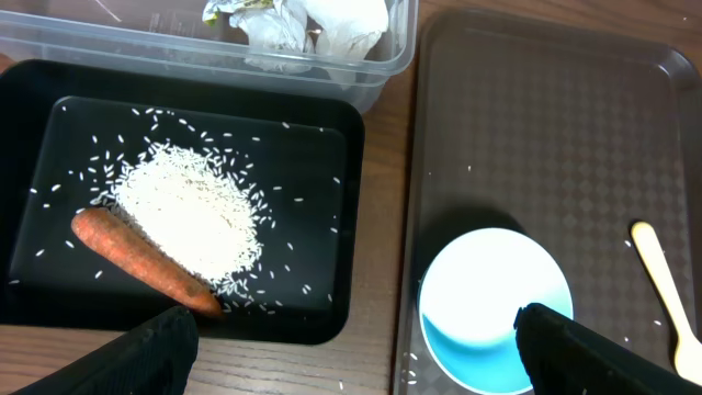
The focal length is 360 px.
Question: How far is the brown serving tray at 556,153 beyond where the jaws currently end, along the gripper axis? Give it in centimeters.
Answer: 25.8 centimeters

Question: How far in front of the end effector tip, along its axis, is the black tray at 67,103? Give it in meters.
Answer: 0.229 meters

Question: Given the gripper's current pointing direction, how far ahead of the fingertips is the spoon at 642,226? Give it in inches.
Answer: 8.6 inches

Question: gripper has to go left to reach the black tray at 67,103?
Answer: yes

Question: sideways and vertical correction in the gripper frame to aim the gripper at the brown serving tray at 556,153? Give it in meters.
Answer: right by 0.197 meters, down by 0.040 meters

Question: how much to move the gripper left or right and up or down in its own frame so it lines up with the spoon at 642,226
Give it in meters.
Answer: right by 0.273 meters, down by 0.098 meters

